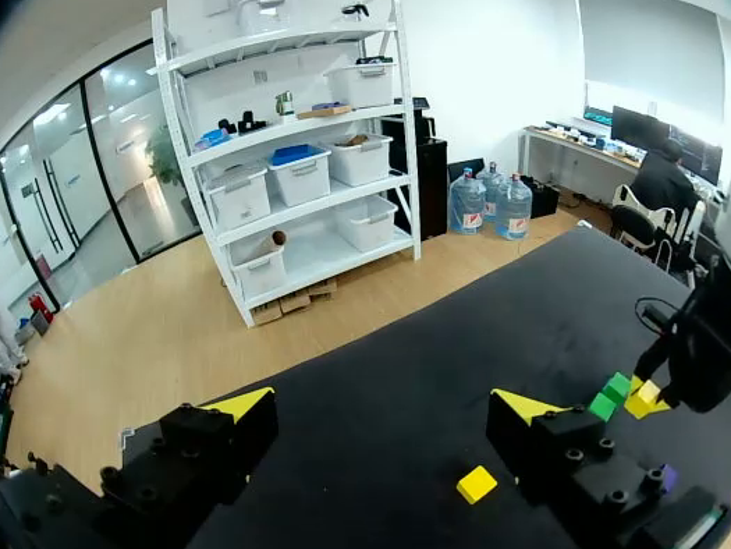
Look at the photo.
If I'm looking through this camera, how far away is the spot at (174,133), in inches? 36.4 in.
Tell me if the spot at (341,374) is beyond 7 in from the camera. Yes or no? Yes.
closer to camera: the spot at (430,431) or the spot at (543,126)? The spot at (430,431).
Which of the spot at (318,74) and the spot at (588,219) is at the front, depth-wise? The spot at (318,74).
